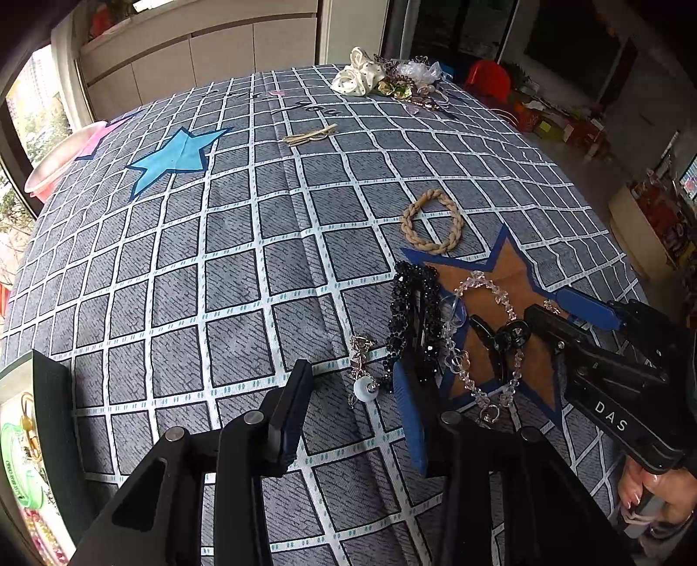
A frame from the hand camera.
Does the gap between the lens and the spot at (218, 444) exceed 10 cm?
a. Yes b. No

b

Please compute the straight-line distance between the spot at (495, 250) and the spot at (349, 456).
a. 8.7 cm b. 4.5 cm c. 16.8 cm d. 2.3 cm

c

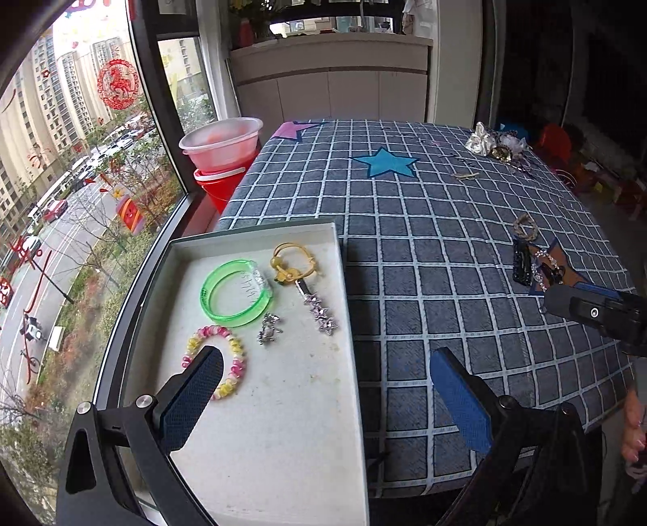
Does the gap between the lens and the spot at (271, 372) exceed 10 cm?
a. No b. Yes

b

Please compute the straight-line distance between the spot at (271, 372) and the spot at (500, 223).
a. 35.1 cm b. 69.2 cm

a

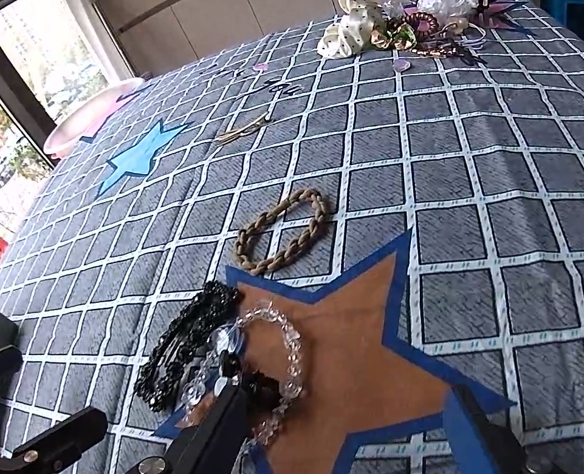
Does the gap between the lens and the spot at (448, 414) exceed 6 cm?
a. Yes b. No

a

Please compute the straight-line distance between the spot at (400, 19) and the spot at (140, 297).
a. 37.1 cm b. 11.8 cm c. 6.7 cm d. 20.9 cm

a

